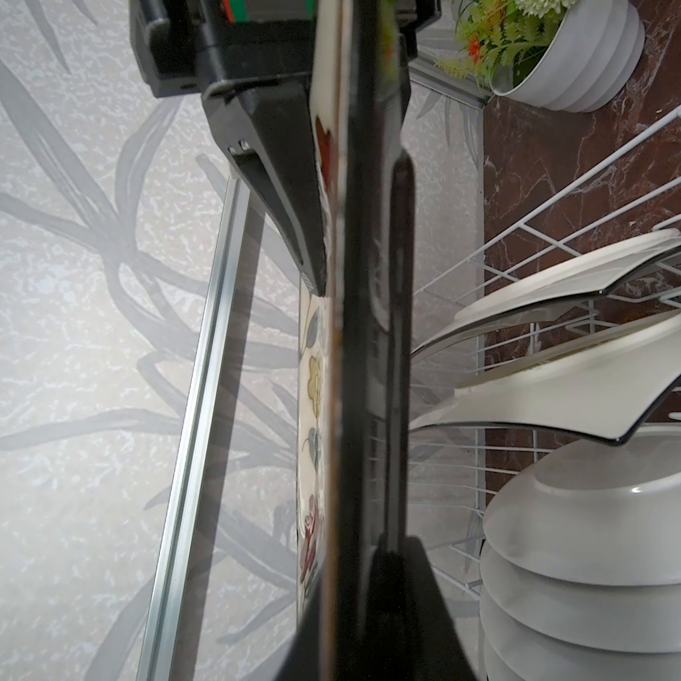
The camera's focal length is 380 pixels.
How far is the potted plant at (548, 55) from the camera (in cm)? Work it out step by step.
Actual size ≈ 18.3 cm
Edges: (461, 55), (639, 55)
Apparent size = 639 − 461 = 178 px
Distance = focal length × actual size ÷ apparent size = 380 × 18.3 ÷ 178 = 39.1 cm
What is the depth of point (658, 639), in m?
0.168
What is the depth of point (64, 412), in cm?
42.0
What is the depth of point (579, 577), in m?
0.191
